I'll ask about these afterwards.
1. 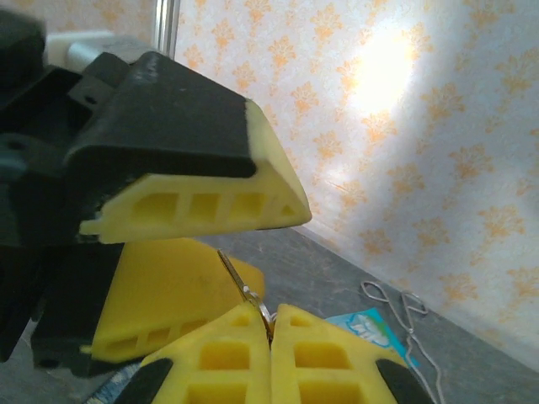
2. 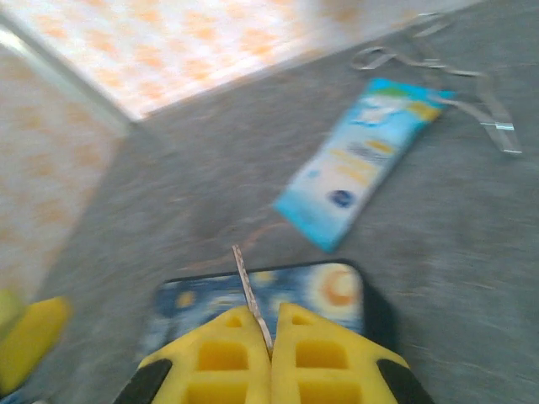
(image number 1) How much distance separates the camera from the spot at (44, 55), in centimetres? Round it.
Estimated at 8 centimeters.
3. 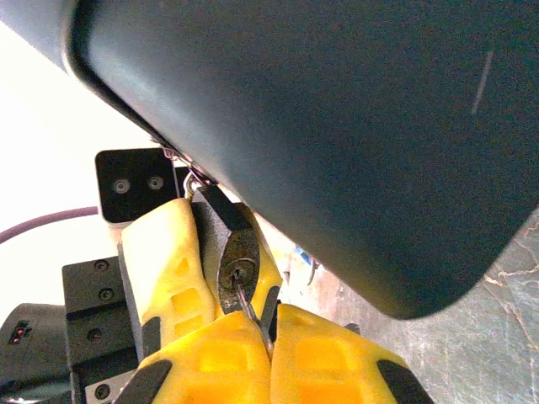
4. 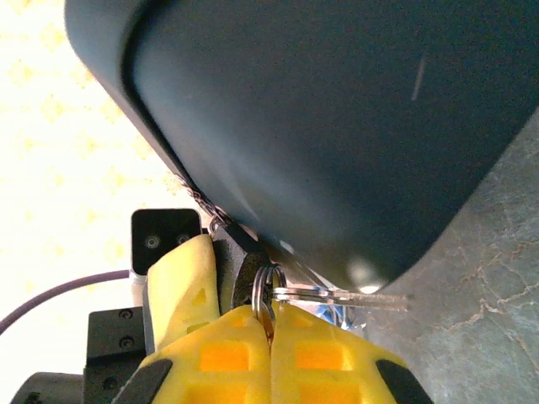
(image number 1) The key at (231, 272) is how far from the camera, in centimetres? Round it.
Roughly 13 centimeters.
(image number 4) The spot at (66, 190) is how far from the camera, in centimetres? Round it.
Depth: 66 centimeters.
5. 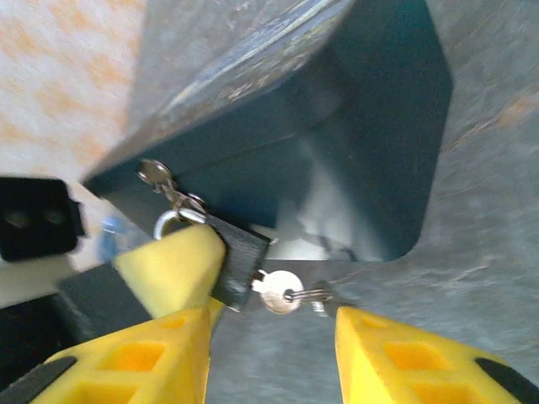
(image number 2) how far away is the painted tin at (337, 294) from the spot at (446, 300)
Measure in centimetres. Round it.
Straight line: 9 centimeters.
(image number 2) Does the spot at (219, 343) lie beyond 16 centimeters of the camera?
no
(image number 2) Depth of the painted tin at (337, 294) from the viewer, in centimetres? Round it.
It's about 18 centimeters away.
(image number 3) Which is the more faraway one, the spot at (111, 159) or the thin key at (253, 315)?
That would be the spot at (111, 159).
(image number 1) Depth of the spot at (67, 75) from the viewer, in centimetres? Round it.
Roughly 9 centimeters from the viewpoint.
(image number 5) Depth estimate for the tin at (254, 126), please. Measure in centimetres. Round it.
Its depth is about 9 centimeters.
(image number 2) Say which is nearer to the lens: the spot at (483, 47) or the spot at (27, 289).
I'd say the spot at (483, 47).
